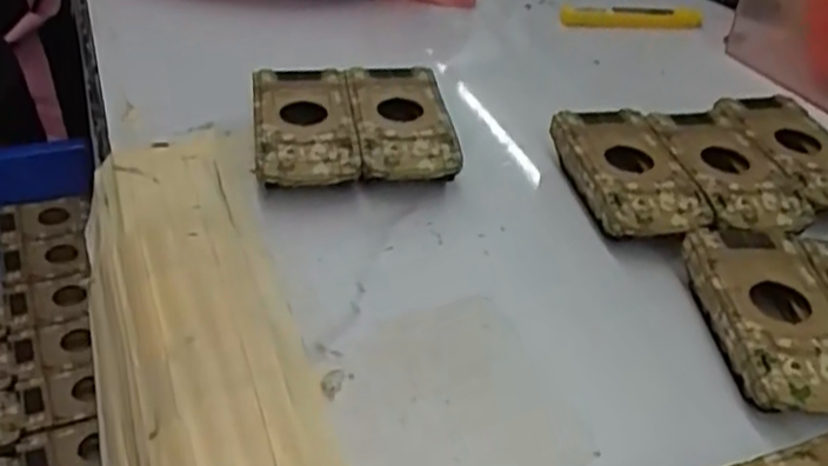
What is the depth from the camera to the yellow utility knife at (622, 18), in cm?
60.1
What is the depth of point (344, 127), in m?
0.422
